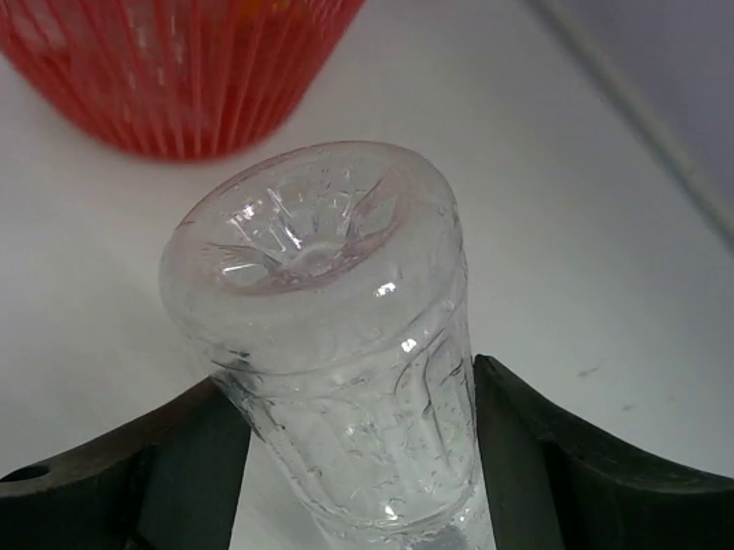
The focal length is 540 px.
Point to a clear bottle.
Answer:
(333,378)

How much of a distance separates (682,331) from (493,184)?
206 mm

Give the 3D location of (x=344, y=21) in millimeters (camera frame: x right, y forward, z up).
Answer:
(-10, 257, 118)

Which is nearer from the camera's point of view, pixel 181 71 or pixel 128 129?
pixel 181 71

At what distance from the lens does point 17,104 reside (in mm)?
322

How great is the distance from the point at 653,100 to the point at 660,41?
0.052 m

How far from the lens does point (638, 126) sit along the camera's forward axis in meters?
0.475

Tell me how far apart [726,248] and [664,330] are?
115mm

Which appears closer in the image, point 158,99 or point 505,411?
point 505,411

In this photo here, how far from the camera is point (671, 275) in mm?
448

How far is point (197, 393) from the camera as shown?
0.114 m

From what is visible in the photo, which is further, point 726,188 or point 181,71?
point 726,188

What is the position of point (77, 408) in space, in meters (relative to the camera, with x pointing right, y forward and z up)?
(-0.159, 0.297, -0.074)

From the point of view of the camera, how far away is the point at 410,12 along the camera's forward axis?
1.370 feet

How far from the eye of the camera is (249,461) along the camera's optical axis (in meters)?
0.317

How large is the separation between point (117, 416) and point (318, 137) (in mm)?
215

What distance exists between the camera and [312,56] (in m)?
0.266

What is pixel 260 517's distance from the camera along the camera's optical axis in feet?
1.025
